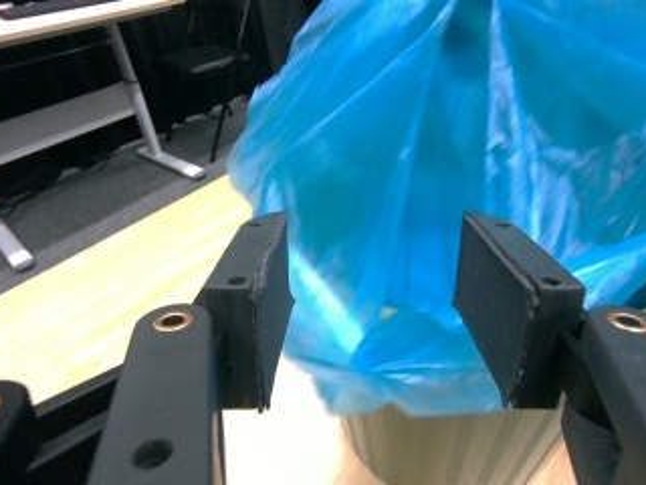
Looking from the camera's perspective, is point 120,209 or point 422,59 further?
point 120,209

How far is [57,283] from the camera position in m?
0.501

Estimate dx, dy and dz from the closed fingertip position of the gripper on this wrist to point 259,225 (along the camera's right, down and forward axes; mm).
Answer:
(-30, -11, -6)

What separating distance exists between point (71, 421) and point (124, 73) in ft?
7.185

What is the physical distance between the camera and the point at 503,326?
0.085 metres

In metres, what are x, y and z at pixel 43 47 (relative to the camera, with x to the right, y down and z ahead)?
(-1.158, -0.809, 1.841)

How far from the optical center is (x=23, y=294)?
492mm

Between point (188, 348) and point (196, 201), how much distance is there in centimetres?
58.2

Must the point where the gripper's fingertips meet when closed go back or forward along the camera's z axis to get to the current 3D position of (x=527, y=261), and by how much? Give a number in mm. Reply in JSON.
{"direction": "back", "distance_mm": 29}

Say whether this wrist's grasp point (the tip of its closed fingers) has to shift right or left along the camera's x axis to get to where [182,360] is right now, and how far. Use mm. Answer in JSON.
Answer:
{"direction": "left", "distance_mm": 35}

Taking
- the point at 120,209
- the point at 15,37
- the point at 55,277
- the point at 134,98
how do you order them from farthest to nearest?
the point at 134,98 > the point at 120,209 > the point at 15,37 > the point at 55,277

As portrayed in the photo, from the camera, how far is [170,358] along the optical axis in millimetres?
64

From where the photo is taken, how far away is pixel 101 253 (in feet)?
1.774

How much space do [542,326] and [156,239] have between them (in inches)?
21.23

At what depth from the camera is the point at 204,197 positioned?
0.626m

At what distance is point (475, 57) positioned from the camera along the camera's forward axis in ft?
0.473

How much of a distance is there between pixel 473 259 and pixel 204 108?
262.7 centimetres

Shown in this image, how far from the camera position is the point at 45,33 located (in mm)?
1373

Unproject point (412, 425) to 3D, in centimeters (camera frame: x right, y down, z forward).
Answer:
(4.6, 9.2, 21.9)

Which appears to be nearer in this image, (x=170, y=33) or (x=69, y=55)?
(x=69, y=55)

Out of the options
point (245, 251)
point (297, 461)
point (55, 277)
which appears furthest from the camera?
point (55, 277)

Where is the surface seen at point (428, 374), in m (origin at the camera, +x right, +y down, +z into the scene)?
(0.035, 0.043, 0.141)

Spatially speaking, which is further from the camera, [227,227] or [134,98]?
[134,98]

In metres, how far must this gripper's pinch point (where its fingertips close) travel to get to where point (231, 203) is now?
0.522

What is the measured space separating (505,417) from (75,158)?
7.808 feet

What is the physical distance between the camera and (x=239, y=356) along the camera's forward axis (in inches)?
3.18

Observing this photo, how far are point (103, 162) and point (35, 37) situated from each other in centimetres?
92.7
